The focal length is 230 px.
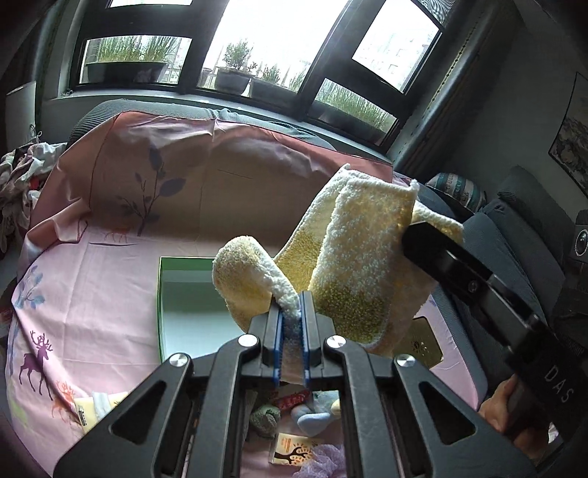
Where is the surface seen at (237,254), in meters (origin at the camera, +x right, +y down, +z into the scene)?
(-0.030, 0.008, 0.116)

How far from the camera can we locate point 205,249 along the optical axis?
1.451 feet

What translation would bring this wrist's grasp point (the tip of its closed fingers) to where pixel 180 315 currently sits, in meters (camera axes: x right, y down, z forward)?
(-0.186, 0.088, 0.190)

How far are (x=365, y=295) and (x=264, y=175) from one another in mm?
430

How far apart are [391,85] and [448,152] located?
55.4 centimetres

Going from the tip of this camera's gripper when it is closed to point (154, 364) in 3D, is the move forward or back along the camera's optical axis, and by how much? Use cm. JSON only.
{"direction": "forward", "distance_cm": 11.7}

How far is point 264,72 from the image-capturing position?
902mm

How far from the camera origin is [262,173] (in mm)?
483

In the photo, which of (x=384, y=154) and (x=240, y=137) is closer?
(x=240, y=137)

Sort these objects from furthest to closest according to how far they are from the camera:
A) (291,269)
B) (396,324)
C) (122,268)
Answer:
(122,268), (291,269), (396,324)

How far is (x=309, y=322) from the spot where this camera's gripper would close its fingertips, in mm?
41

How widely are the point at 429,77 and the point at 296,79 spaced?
840 millimetres

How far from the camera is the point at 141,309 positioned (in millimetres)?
293

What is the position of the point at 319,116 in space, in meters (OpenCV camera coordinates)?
(0.136, -0.693, 1.123)

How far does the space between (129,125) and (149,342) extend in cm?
42.4

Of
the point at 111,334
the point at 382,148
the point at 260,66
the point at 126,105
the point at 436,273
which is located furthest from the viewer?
the point at 382,148

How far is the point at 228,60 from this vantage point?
2.584 ft

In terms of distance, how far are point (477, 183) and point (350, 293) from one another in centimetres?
142.6

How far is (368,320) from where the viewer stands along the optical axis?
0.351 feet

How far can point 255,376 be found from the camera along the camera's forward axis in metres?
0.064

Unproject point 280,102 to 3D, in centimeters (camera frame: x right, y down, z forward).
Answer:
(-7.7, -72.3, 101.7)

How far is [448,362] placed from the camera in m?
0.474

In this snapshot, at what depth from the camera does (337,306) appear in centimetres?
11.5

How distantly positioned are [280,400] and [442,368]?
48.2 centimetres

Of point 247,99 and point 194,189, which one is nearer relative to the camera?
point 194,189

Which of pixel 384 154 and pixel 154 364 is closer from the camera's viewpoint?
pixel 154 364

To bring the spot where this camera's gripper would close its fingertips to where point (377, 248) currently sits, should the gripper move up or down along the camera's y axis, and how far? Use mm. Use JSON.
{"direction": "up", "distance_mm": 31}
